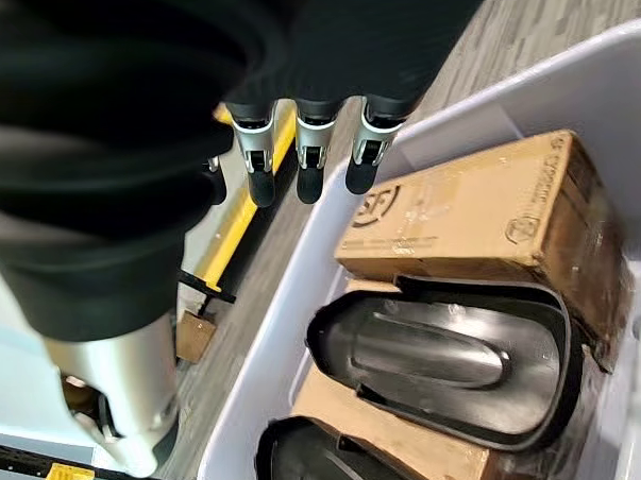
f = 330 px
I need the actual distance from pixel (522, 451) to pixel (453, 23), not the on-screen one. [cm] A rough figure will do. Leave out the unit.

24

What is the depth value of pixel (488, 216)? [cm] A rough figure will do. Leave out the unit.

26

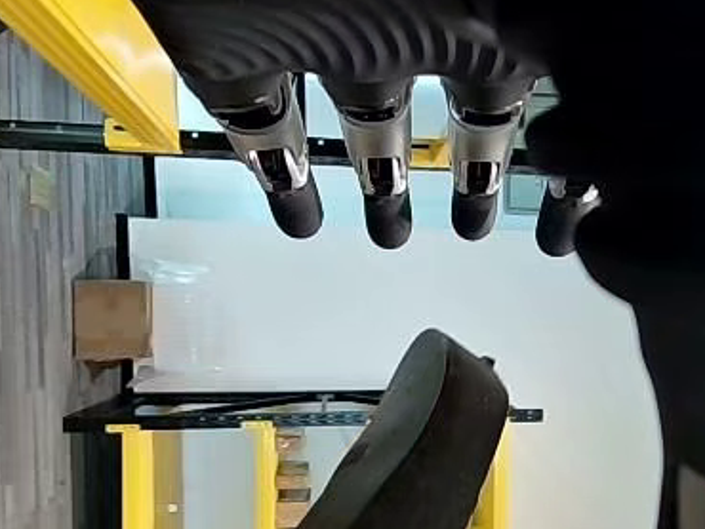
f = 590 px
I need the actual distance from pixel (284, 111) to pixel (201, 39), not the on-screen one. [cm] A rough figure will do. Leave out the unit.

5

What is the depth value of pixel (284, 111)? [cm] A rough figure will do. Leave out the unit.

14

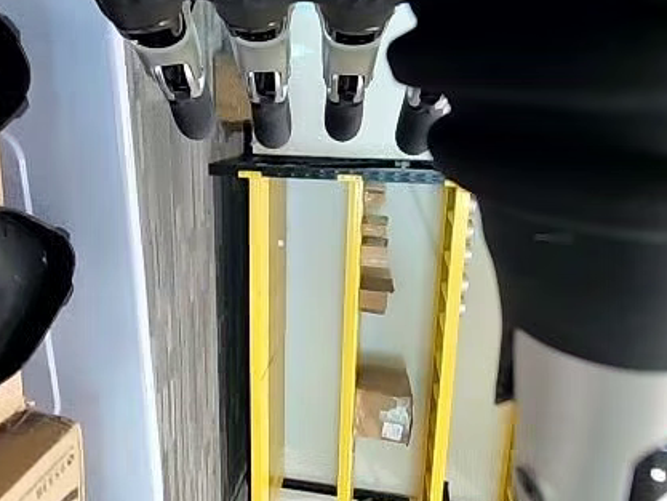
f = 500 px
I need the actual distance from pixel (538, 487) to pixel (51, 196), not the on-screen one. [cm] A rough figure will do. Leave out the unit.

35

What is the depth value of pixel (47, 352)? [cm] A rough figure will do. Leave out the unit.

36

